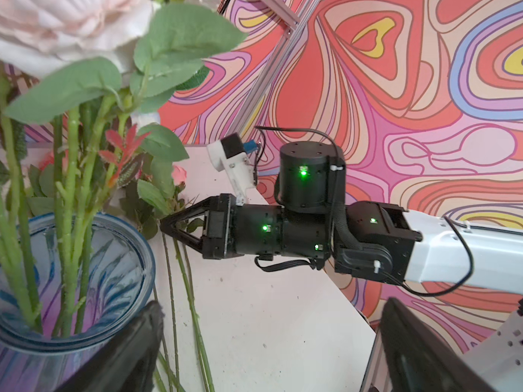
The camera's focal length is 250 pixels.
Of the statements the green stem at pixel <173, 341> is nearer or the vase at pixel <27, 363> is nearer, regarding closeness to the lens, which one holds?
the vase is nearer
Would pulling the vase at pixel <27, 363> toward the green stem at pixel <173, 341> mean dragging it to the right in the image?
yes
Which way would a fan aimed from the green stem at pixel <173, 341> at the vase at pixel <27, 363> push the air, left or right as seen by the camera?
left
